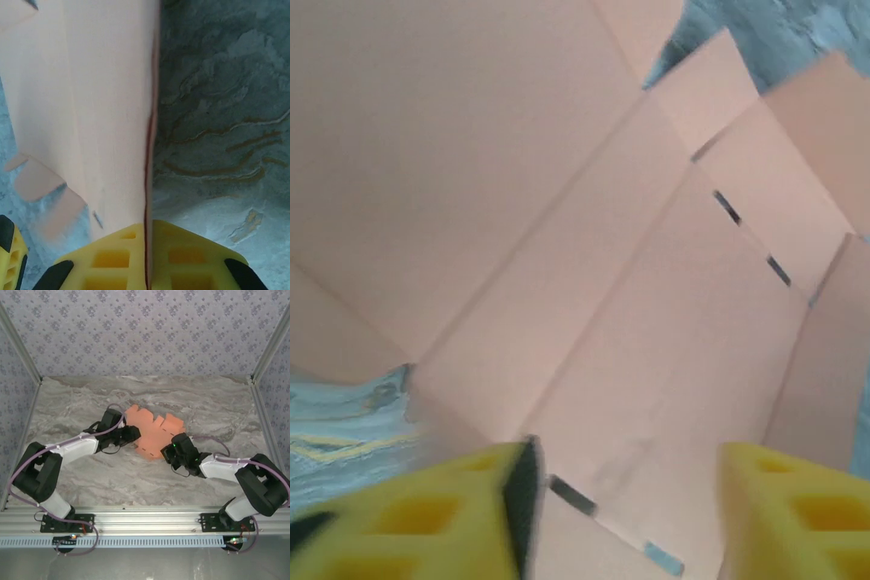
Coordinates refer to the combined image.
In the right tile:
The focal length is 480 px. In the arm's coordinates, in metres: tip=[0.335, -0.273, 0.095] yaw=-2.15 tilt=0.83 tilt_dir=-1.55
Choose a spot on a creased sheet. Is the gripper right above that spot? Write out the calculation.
Creased sheet: at (589, 240)
Spot straight below the gripper: (461, 397)
Offset right in the image ≈ 0.050 m
Offset up in the image ≈ 0.053 m
Image right, in the arm's axes = (cos(yaw), sin(yaw)) = (cos(-2.15), sin(-2.15)) = (-0.547, -0.837)
Image up, in the arm's axes = (-sin(yaw), cos(yaw)) = (0.837, -0.547)
Move = offset right · image right + offset up · image up = 0.050 · (-0.547, -0.837) + 0.053 · (0.837, -0.547) = (0.017, -0.071) m
Goal = tip + move = (0.335, -0.273) + (0.017, -0.071) = (0.352, -0.344) m
Distance to move = √(0.017² + (-0.071)²) = 0.073 m
Lined up (within 0.02 m)? 0.073 ≥ 0.02, so no
